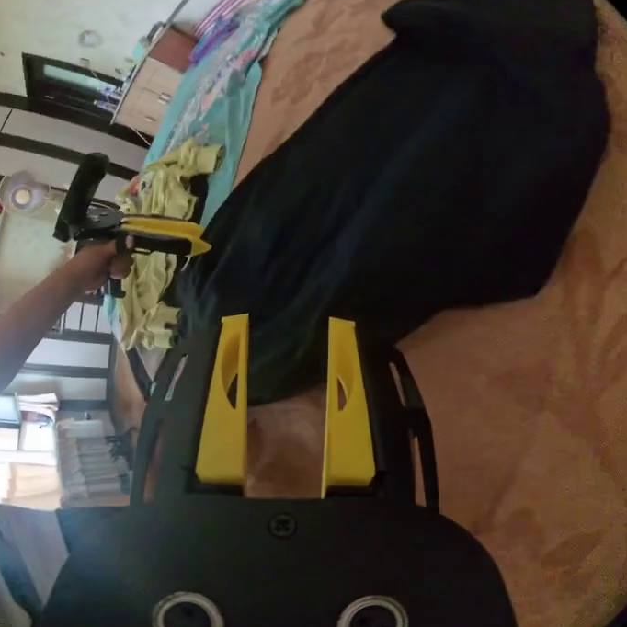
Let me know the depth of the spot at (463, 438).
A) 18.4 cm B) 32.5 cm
A
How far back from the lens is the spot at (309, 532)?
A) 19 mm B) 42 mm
B
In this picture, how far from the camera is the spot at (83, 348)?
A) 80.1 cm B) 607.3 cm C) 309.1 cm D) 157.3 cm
C
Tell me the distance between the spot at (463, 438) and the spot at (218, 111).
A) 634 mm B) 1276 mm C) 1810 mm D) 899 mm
D
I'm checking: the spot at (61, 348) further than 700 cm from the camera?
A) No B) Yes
A
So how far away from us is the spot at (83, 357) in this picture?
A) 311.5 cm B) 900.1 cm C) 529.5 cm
A
